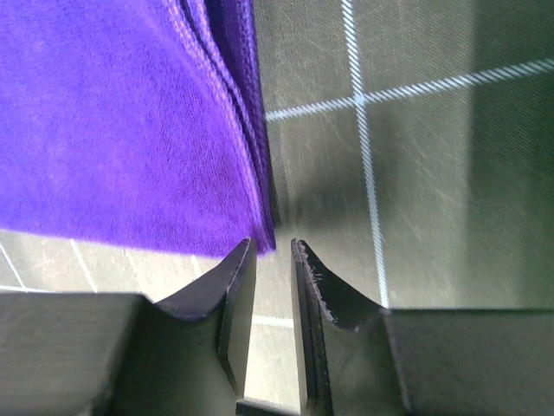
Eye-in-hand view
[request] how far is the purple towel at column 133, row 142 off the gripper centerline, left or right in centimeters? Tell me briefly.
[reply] 6.5 cm to the left, approximately.
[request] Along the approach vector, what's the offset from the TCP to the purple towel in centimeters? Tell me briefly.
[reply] Approx. 4.3 cm.
